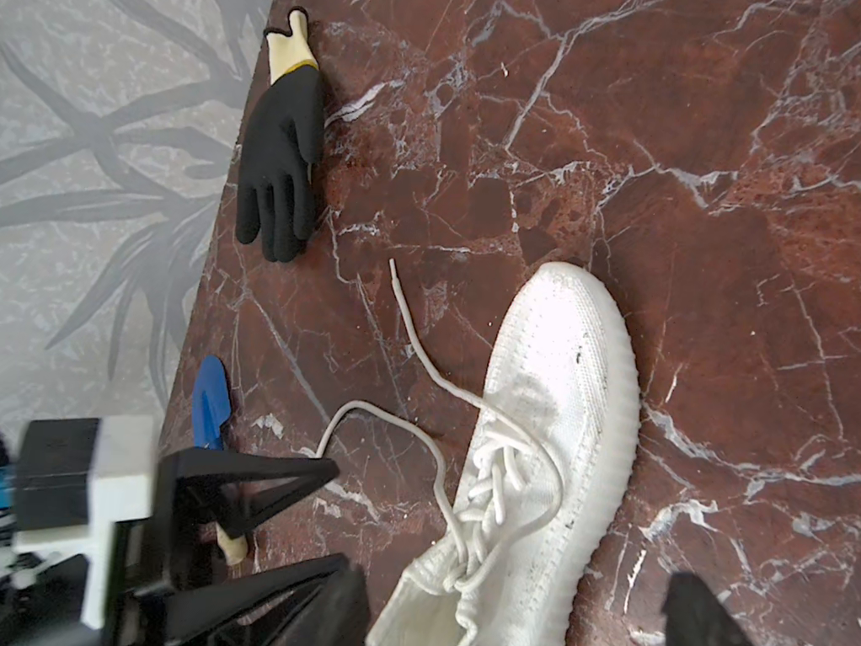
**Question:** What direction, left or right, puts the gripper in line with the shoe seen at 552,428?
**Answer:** right

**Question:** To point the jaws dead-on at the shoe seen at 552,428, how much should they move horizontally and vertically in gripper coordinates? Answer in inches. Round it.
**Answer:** right: 1; down: 4

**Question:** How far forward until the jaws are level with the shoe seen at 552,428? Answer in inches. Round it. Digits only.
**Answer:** 7

